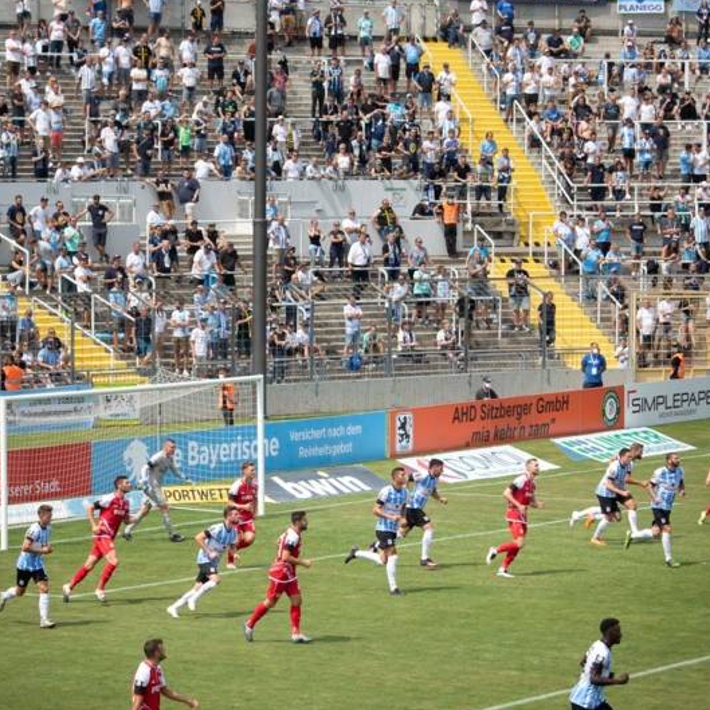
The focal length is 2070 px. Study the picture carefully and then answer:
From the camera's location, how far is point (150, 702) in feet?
65.3

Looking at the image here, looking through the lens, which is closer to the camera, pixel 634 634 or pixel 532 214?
pixel 634 634

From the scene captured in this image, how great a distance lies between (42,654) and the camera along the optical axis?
2774 centimetres

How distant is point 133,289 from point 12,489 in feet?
48.9

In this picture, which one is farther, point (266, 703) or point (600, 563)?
point (600, 563)

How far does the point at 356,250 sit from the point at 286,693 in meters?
33.0

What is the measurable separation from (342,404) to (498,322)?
5.81 m

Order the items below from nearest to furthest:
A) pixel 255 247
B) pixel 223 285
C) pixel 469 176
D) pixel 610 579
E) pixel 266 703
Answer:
pixel 266 703 → pixel 610 579 → pixel 255 247 → pixel 223 285 → pixel 469 176

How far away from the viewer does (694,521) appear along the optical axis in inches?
1582

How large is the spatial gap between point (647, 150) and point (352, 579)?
36.0m

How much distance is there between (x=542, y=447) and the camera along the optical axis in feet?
161

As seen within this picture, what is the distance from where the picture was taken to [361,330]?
54375mm

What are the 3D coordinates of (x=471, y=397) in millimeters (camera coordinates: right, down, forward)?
(3114, 1146, 55305)

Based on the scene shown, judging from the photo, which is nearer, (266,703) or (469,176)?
(266,703)

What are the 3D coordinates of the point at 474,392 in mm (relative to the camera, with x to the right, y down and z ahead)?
(3193, 1005, 55434)

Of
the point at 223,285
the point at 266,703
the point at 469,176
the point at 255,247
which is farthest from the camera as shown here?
the point at 469,176

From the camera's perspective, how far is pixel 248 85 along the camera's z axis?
63.8 meters

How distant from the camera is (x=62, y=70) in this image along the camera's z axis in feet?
202

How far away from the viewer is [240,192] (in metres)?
60.1

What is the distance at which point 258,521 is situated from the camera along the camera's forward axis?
3989 centimetres

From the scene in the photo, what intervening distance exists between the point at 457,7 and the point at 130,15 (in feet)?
48.9

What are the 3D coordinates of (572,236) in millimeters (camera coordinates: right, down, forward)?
(6476, -3517, 61918)

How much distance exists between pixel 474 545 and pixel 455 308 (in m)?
18.6
